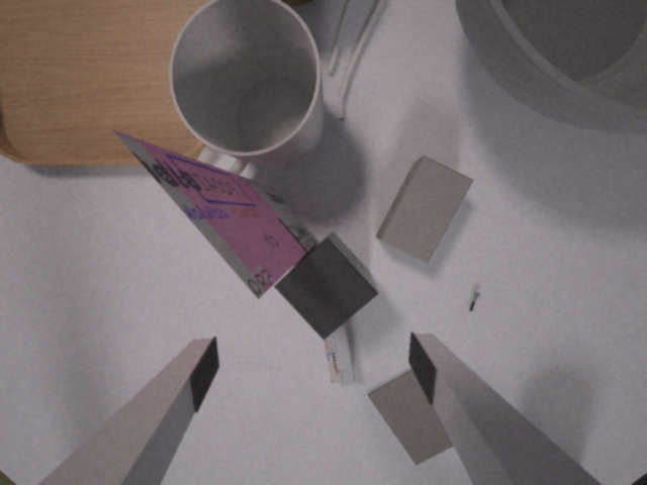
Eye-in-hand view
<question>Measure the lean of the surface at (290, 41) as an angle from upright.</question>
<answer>3°</answer>
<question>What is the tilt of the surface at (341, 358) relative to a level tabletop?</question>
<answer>0°</answer>
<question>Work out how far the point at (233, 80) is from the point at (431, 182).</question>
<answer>18.6 centimeters</answer>
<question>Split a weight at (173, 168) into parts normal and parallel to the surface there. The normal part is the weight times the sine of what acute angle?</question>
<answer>0°</answer>
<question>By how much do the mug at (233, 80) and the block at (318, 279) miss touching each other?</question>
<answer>6.6 centimeters</answer>
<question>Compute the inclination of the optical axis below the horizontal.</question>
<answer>82°</answer>
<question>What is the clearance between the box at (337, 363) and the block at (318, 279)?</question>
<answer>1.2 centimeters</answer>
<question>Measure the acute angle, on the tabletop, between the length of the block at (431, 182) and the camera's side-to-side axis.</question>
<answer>64°</answer>
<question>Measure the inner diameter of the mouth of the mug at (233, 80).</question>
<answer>9.2 centimeters</answer>
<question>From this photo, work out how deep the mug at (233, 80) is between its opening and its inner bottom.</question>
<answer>8.8 centimeters</answer>
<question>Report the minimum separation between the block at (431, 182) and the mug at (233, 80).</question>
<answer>8.3 centimeters</answer>
